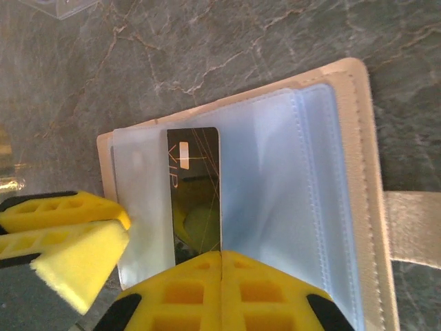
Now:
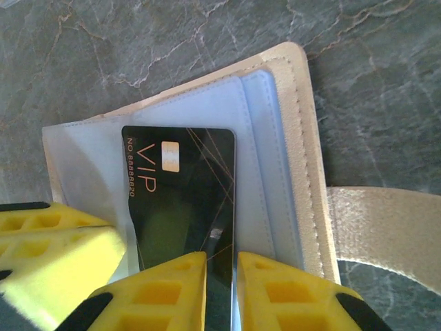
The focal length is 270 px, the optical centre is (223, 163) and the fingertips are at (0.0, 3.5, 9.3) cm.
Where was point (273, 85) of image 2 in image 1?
[333, 97]
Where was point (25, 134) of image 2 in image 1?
[76, 135]
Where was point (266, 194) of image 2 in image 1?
[320, 197]
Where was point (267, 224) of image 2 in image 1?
[320, 224]
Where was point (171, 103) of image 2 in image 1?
[225, 111]
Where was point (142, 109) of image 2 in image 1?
[195, 115]
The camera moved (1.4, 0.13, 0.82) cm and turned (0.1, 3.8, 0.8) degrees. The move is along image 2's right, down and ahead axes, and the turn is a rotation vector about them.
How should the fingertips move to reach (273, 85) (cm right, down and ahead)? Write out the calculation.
Same point in image 1: (333, 97)
Lens distortion: small
With the camera's turn undone = (333, 97) rotated by (-0.1, -3.8, -0.8) degrees = (312, 98)
Parallax in x = 312 − 273 = 39 px
Pixels from centre = 312 − 223 = 89 px
Depth = (focal length × move right − pixels from centre × move ahead) ÷ parallax = (270 × 1.4 − 89 × 0.82) ÷ 39 = (378 − 72.98) ÷ 39 = 305.02 ÷ 39 = 7.8 cm
Right of the camera = (x − centre x) × depth ÷ focal length = (273 − 223) × 7.8 ÷ 270 = 1.4 cm
Down from the camera = (y − centre y) × depth ÷ focal length = (85 − 163) × 7.8 ÷ 270 = -2.3 cm
From the fingertips = (right, down, depth) − fingertips = (1.4, -2.3, 7.8) − (0.0, 3.5, 9.3) = (1.4, -5.8, -1.5) cm
Would closing now pinch that exact spot? no
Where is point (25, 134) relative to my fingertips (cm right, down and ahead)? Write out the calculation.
Same point in image 1: (76, 135)
Lens distortion: small
With the camera's turn undone = (76, 135) rotated by (-0.1, -3.8, -0.8) degrees = (52, 137)
Parallax in x = 52 − 25 = 27 px
Pixels from centre = 52 − 223 = -171 px
Depth = (focal length × move right − pixels from centre × move ahead) ÷ parallax = (270 × 1.4 − (-171) × 0.82) ÷ 27 = (378 − (-140.22)) ÷ 27 = 518.22 ÷ 27 = 19.2 cm
Right of the camera = (x − centre x) × depth ÷ focal length = (25 − 223) × 19.2 ÷ 270 = -14.1 cm
Down from the camera = (y − centre y) × depth ÷ focal length = (134 − 163) × 19.2 ÷ 270 = -2.1 cm
From the fingertips = (right, down, depth) − fingertips = (-14.1, -2.1, 19.2) − (0.0, 3.5, 9.3) = (-14.1, -5.6, 9.9) cm
Would closing now pinch that exact spot? no
